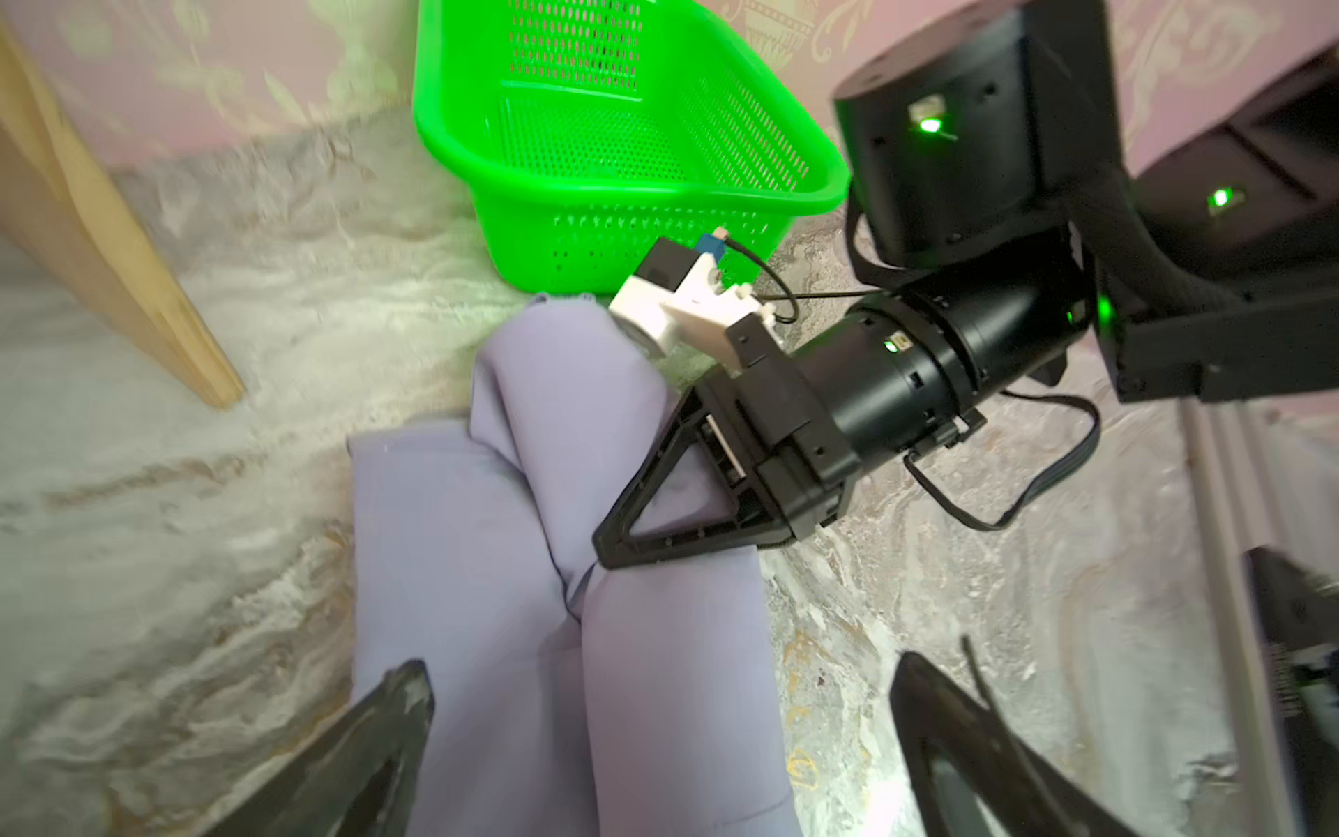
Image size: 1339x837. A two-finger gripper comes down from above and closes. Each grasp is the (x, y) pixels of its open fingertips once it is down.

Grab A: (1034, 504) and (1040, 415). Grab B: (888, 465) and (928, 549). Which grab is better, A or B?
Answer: A

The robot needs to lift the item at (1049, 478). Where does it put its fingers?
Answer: [[1014, 444], [1060, 509]]

